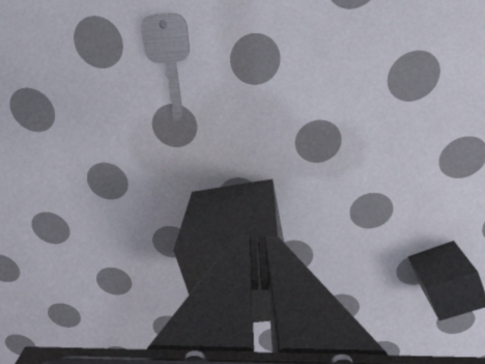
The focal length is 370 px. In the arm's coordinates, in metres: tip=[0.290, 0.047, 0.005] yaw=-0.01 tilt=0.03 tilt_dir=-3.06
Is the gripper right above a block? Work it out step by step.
Block: at (221, 225)
Spot straight below the gripper: (257, 155)
Offset right in the picture: about -0.018 m
Offset up in the picture: about -0.021 m
Picture right, in the arm's axes = (cos(yaw), sin(yaw)) = (cos(-0.01), sin(-0.01)) = (1.000, -0.010)
Picture up, in the arm's axes = (-sin(yaw), cos(yaw)) = (0.010, 1.000)
Move = offset right * picture right + offset up * picture up = -0.018 * (1.000, -0.010) + (-0.021) * (0.010, 1.000) = (-0.018, -0.021) m
New position = tip + move = (0.290, 0.047) + (-0.018, -0.021) = (0.272, 0.026) m
Length of the move = sqrt((-0.018)^2 + (-0.021)^2) = 0.028 m
Lined up (within 0.02 m)? 0.028 >= 0.02, so no
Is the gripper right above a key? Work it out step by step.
Key: at (167, 50)
Spot straight below the gripper: (257, 155)
Offset right in the picture: about -0.048 m
Offset up in the picture: about 0.060 m
Picture right, in the arm's axes = (cos(yaw), sin(yaw)) = (cos(-0.01), sin(-0.01)) = (1.000, -0.010)
Picture up, in the arm's axes = (-sin(yaw), cos(yaw)) = (0.010, 1.000)
Move = offset right * picture right + offset up * picture up = -0.048 * (1.000, -0.010) + 0.060 * (0.010, 1.000) = (-0.047, 0.060) m
New position = tip + move = (0.290, 0.047) + (-0.047, 0.060) = (0.243, 0.107) m
Length of the move = sqrt((-0.047)^2 + 0.060^2) = 0.076 m
Lined up (within 0.02 m)? 0.076 >= 0.02, so no
